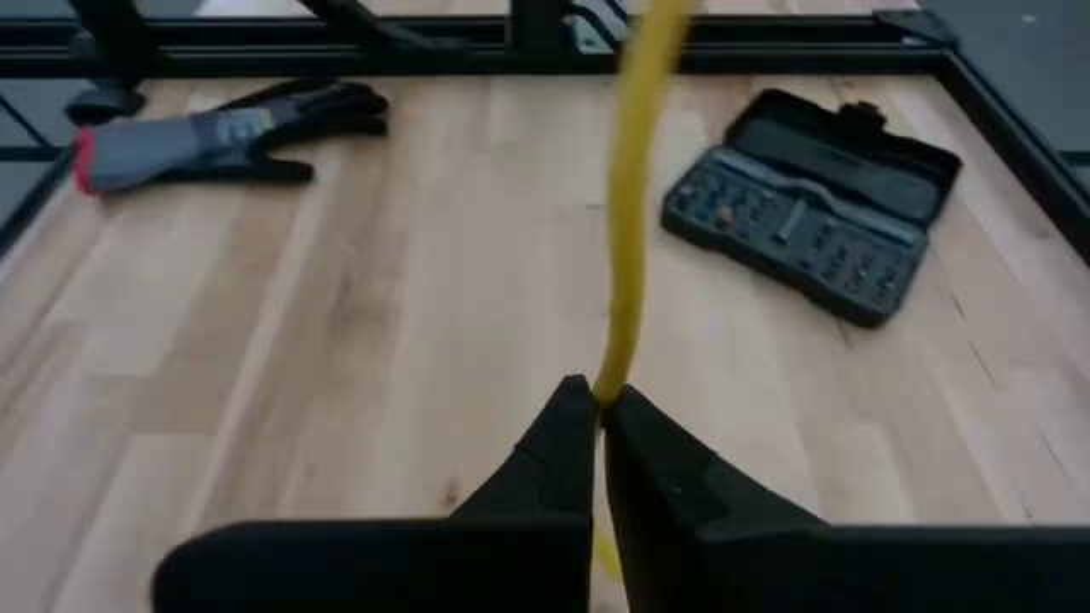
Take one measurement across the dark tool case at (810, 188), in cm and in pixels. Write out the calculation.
Real span ≈ 15.0 cm
Endpoints: (722, 144), (925, 245)
Apparent span = √((925 - 722)² + (245 - 144)²) = 227 px
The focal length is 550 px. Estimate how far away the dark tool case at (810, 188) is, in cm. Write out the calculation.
Distance from the camera = focal length · real span / apparent span = 550 · 15.0 / 227 = 36.3 cm
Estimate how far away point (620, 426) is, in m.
0.087
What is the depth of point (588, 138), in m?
0.440
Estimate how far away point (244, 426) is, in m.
0.292
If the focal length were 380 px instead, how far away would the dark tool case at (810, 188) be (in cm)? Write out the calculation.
Distance from the camera = focal length · real span / apparent span = 380 · 15.0 / 227 = 25.1 cm
